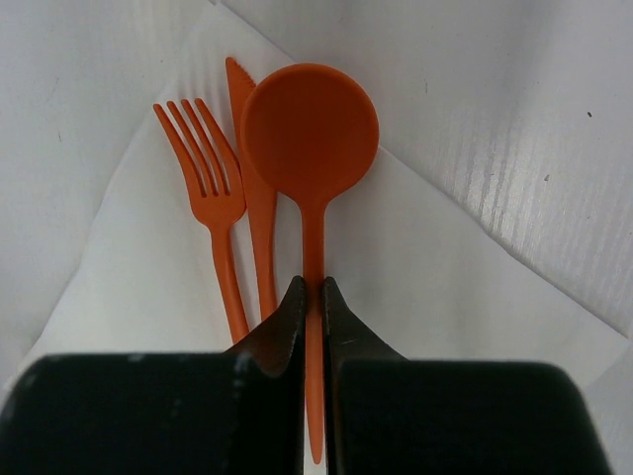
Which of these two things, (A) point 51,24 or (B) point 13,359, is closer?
(A) point 51,24

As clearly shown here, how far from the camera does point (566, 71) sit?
4.69 inches

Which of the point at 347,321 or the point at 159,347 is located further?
the point at 159,347

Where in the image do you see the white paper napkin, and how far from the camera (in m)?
[425, 267], 0.146 m

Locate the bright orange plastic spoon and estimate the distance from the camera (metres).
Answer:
(309,129), 0.118 metres

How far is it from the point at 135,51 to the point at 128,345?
0.128 m

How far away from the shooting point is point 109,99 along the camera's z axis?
14.4 cm

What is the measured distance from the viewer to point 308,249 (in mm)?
137

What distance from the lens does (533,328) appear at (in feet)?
0.485

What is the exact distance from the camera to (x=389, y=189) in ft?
0.455

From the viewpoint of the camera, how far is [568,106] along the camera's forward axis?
12.2 cm

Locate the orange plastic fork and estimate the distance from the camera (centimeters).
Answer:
[213, 198], 14.8 centimeters

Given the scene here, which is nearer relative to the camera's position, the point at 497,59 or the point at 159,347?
the point at 497,59

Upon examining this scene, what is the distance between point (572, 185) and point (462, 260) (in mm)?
44

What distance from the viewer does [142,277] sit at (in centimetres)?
16.7

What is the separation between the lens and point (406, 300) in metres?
0.152

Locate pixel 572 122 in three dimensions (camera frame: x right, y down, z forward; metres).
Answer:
(0.081, -0.038, 0.123)

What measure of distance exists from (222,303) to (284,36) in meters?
0.107

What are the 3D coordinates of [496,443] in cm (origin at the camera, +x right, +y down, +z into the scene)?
(1.4, 1.6, 3.1)

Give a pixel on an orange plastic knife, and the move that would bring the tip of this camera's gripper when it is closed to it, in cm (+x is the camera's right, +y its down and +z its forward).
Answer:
(255,198), offset (-2.3, -3.2, -0.6)

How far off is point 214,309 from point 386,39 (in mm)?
124
